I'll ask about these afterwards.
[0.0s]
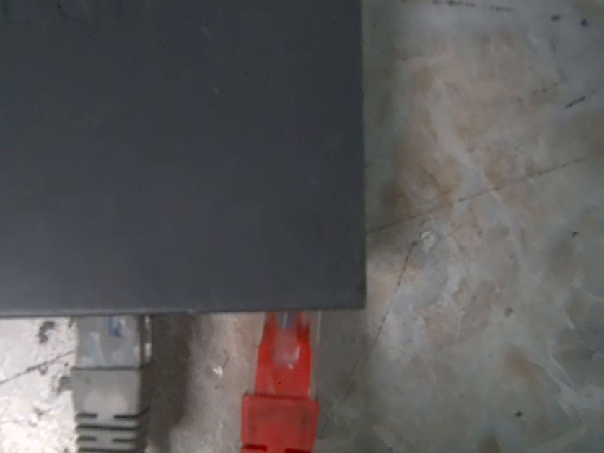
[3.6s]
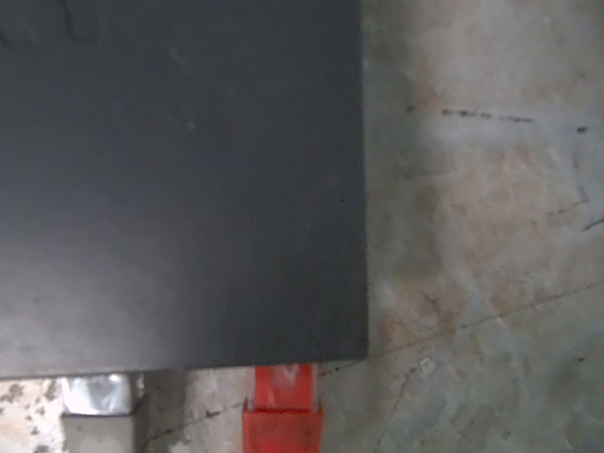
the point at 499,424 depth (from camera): 10.0 centimetres
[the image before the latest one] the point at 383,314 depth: 10.3 centimetres
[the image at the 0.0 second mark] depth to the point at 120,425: 8.4 centimetres
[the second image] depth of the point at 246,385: 9.7 centimetres
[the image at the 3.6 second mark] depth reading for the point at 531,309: 9.8 centimetres
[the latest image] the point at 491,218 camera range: 9.5 centimetres
